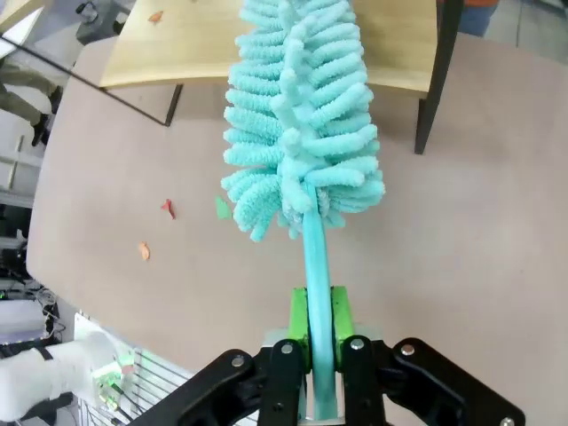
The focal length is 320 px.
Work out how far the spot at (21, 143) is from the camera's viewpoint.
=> 1.956 metres
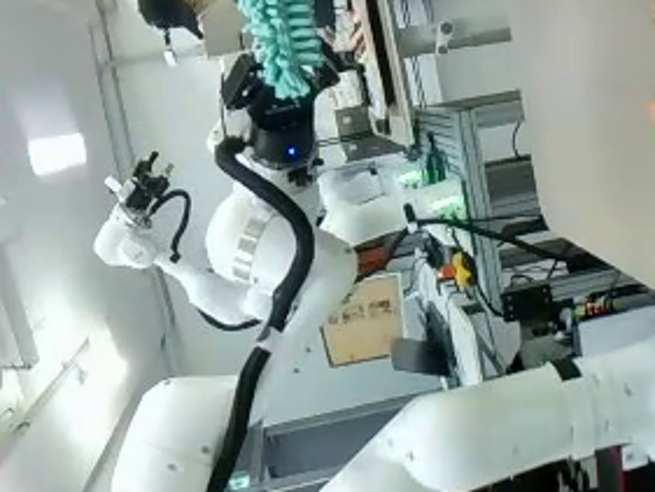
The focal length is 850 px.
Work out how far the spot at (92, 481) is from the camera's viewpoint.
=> 4.143 metres
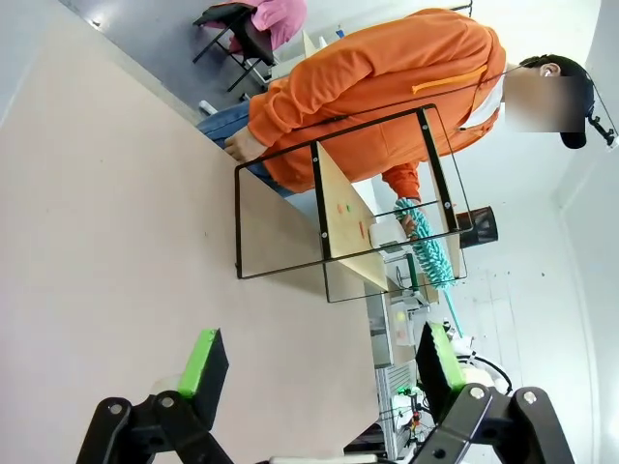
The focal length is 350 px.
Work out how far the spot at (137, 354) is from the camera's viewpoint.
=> 0.316 metres
